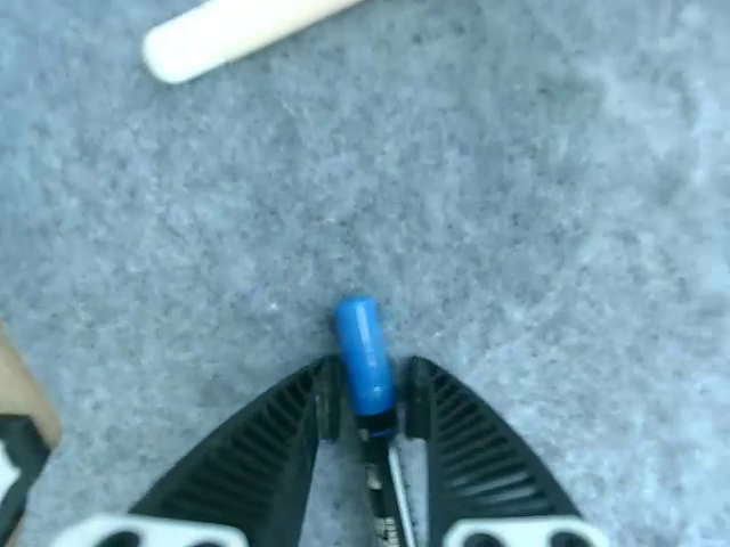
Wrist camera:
[request] Let me know the depth of the spot at column 654, row 268. Reply in plain English.
[reply] 0.117 m, roughly.
[request] how far away is the spot at column 544, row 293 from the camera in this shot
Reply in plain English.
[reply] That's 0.118 m.
[request] distance camera the spot at column 671, row 210
Reply in plain English.
[reply] About 0.116 m from the camera.
[request] What depth does the camera see the spot at column 441, row 324 at? Reply in plain English.
[reply] I'd estimate 0.119 m.
[request] Out of the spot at column 501, row 458 and the spot at column 22, row 408, which is closer in? Reply in plain English.
[reply] The spot at column 501, row 458 is nearer.
[request] Based on this photo, what's the distance between the spot at column 13, row 388 and the spot at column 544, row 293? Reply in plain English.
[reply] Best guess: 0.125 m.
[request] please estimate depth for the spot at column 13, row 388
Reply in plain English.
[reply] Maybe 0.120 m.
